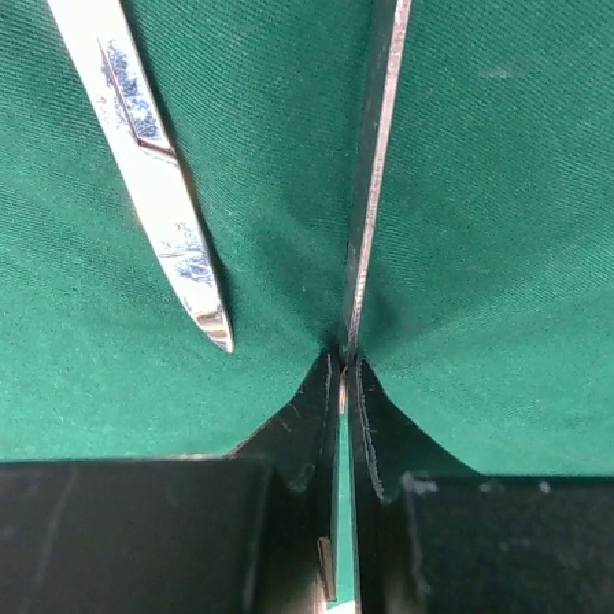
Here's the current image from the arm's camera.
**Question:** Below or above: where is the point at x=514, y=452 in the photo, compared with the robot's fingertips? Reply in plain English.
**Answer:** The point at x=514, y=452 appears below the robot's fingertips in the photo.

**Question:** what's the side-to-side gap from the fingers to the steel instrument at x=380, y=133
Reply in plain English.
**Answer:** The arm's lateral step to align the jaws with the steel instrument at x=380, y=133 is 0.007 m right.

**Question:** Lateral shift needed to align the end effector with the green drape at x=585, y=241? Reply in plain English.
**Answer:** Laterally, the green drape at x=585, y=241 lies away from the gripper tips by 0.053 m right.

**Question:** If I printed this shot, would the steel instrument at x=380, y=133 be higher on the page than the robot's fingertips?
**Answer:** Yes.

